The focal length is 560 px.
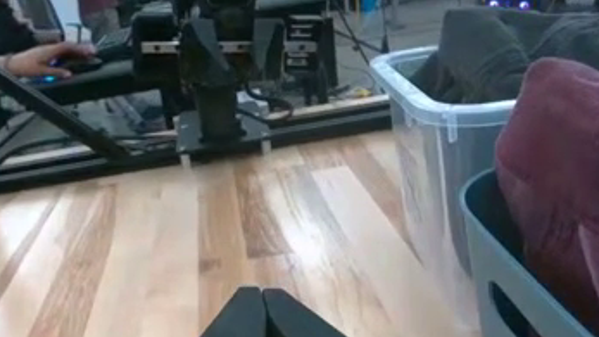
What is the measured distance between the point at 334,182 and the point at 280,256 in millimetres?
157

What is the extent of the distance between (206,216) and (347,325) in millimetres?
225

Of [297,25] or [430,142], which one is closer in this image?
[430,142]

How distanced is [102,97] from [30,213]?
0.603 meters

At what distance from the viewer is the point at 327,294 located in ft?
1.373

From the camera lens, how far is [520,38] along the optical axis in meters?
0.340

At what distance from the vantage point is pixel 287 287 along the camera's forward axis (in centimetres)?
43.2

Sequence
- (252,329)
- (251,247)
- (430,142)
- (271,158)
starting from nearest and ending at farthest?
(252,329)
(430,142)
(251,247)
(271,158)

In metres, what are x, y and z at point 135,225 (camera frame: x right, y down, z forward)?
(-0.169, 0.058, 0.559)

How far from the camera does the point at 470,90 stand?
0.375 m

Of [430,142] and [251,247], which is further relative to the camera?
[251,247]

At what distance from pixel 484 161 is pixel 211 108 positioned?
1.526 ft

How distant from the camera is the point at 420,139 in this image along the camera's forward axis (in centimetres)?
35.1

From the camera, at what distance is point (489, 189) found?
0.276 meters

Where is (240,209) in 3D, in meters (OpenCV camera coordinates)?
(-0.061, 0.042, 0.571)

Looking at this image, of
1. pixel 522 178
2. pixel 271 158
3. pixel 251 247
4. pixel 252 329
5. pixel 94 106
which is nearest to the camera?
pixel 252 329

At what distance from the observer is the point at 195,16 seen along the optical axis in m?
0.544

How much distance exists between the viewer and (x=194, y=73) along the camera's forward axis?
0.535 m

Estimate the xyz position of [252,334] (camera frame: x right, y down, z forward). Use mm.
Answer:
(-7, 24, 80)

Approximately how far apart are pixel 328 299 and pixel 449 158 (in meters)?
0.159

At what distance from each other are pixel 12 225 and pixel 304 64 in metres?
0.366

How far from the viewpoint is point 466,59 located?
0.371 meters

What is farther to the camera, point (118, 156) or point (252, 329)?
point (118, 156)
